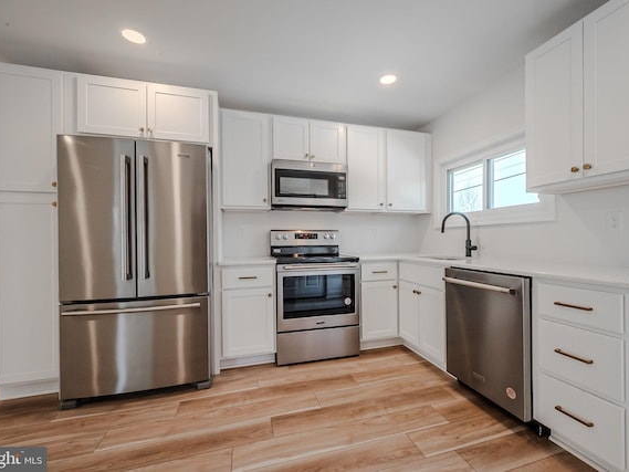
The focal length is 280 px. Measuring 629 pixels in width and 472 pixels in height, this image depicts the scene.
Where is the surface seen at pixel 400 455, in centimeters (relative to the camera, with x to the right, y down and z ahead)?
(45, 114, 144)

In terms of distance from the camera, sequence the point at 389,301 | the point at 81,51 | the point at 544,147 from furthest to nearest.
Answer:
1. the point at 389,301
2. the point at 81,51
3. the point at 544,147

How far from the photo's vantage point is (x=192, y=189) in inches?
84.1

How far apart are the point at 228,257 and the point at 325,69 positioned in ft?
6.62

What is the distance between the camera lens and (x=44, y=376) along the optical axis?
2099 millimetres

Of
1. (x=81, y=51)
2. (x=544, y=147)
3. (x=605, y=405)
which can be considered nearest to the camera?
(x=605, y=405)

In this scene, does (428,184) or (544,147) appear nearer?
(544,147)

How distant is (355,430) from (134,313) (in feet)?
5.46

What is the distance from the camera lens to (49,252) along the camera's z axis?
2103mm

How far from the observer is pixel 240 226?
309 cm

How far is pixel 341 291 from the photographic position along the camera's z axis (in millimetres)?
2709

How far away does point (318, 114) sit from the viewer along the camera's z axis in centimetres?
315

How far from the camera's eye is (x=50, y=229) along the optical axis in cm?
211

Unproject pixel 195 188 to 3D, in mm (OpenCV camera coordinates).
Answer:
(-887, -357, 2141)

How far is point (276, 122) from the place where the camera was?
2.83 meters

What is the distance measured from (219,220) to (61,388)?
157cm

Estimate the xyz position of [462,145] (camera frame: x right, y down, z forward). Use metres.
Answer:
(1.53, -0.93, 2.84)

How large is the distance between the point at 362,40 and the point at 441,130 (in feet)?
5.41

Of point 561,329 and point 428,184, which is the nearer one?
point 561,329

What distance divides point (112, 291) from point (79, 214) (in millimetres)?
560

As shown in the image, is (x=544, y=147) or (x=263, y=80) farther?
(x=263, y=80)

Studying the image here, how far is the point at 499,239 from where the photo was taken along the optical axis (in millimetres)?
2429

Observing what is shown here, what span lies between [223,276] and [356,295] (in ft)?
4.05
